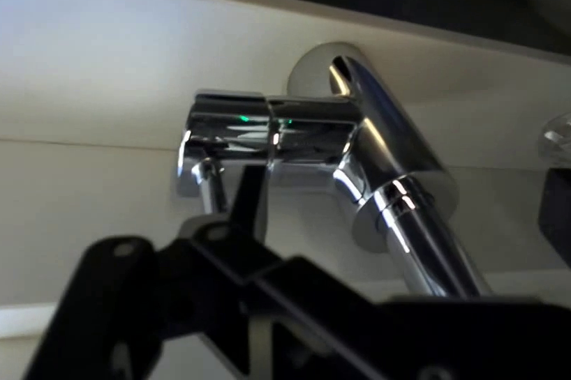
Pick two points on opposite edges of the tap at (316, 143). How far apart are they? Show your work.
Actual span ≈ 12.2 cm
Edges: (196, 97), (457, 197)
Apparent span = √((457 - 196)² + (197 - 97)²) = 280 px
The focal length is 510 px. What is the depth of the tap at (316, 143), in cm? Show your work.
Depth = focal length × actual span / apparent span = 510 × 12.2 / 280 = 22.2 cm
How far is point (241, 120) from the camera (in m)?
0.219
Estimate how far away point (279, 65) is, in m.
0.283
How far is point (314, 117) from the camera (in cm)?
23.1
